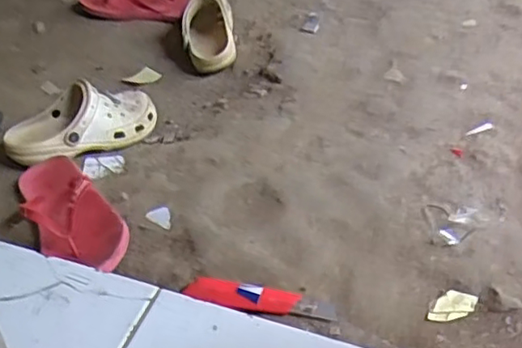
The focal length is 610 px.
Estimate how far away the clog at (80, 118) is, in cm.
94.2
